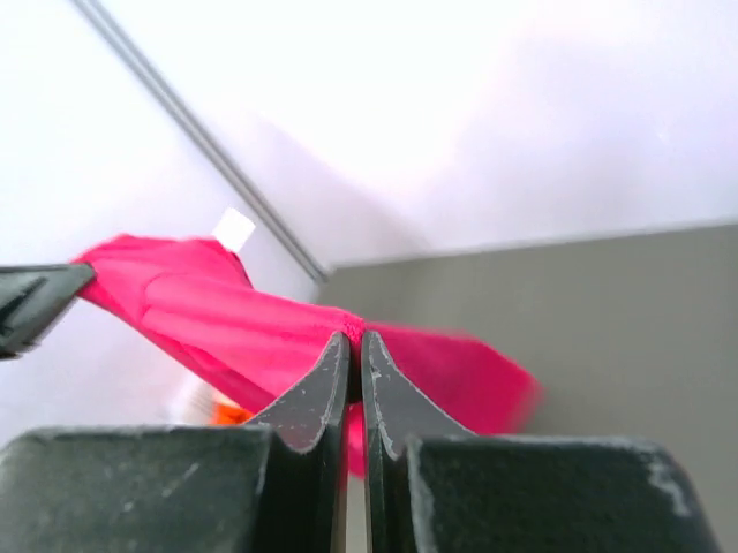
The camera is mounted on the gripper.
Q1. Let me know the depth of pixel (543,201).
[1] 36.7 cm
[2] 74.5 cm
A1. 2

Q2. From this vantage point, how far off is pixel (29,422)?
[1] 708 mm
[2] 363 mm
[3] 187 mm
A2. 1

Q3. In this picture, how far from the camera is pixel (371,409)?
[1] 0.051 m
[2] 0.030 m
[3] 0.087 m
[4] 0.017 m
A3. 3

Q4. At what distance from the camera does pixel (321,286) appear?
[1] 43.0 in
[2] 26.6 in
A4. 1

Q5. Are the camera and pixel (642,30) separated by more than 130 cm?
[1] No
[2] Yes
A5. 1

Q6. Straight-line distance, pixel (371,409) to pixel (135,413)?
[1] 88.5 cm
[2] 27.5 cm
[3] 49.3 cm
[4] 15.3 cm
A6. 1

